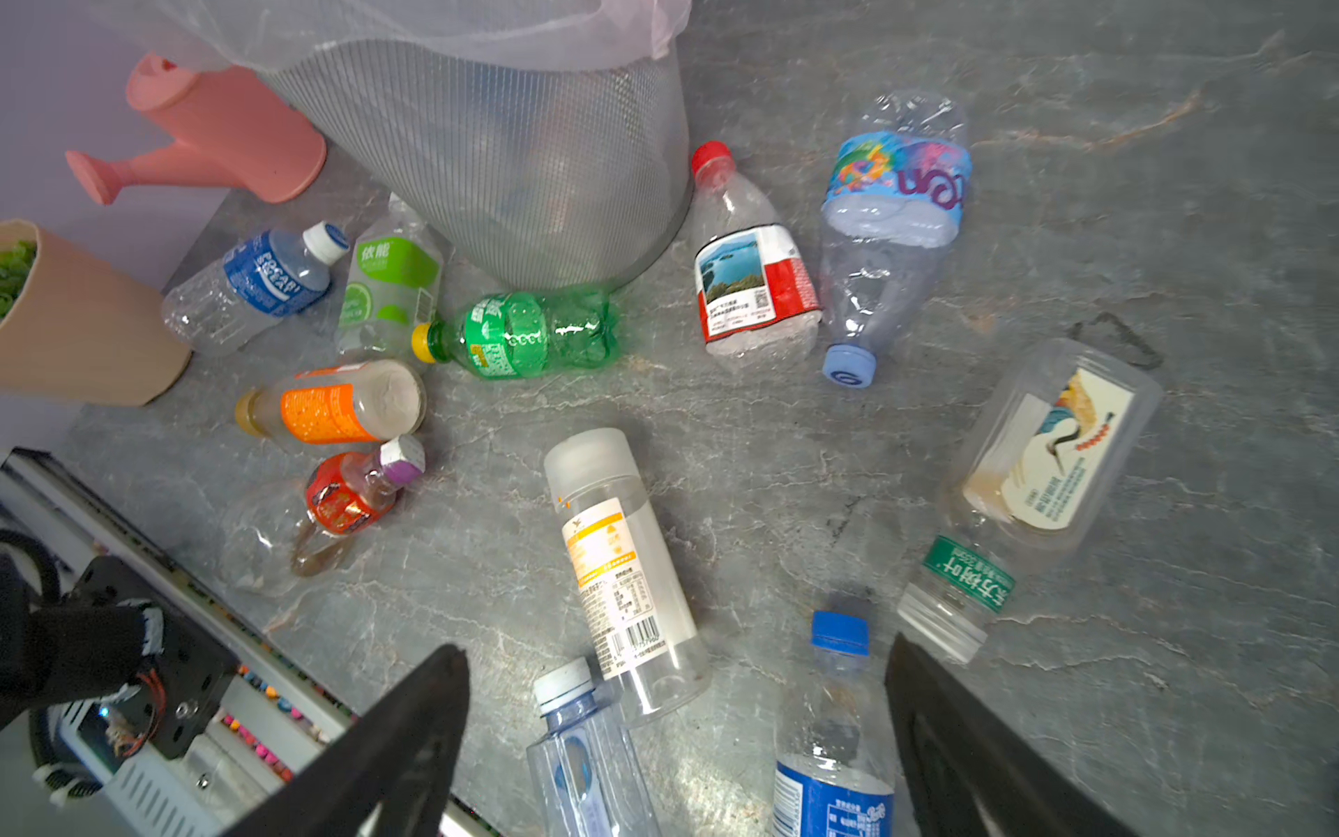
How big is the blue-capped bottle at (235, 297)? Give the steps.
Actual span ≈ 16.8 cm
Edges: (176, 334), (342, 233)
Apparent span = √((342 − 176)² + (334 − 233)²) = 194 px
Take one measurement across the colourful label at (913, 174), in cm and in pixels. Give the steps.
Actual span ≈ 8.5 cm
Edges: (837, 160), (967, 185)
Apparent span = √((967 − 837)² + (185 − 160)²) = 132 px
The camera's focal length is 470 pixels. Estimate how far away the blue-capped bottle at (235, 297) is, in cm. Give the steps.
Distance from the camera = focal length × actual span / apparent span = 470 × 16.8 / 194 = 40.7 cm
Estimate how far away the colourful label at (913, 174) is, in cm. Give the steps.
Distance from the camera = focal length × actual span / apparent span = 470 × 8.5 / 132 = 30.3 cm
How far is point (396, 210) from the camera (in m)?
0.409
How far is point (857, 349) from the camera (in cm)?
29.2
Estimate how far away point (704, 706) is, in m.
0.286
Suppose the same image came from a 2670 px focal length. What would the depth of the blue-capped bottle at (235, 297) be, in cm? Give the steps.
Distance from the camera = focal length × actual span / apparent span = 2670 × 16.8 / 194 = 231.2 cm
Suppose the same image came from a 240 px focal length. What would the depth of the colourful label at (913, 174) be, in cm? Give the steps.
Distance from the camera = focal length × actual span / apparent span = 240 × 8.5 / 132 = 15.5 cm
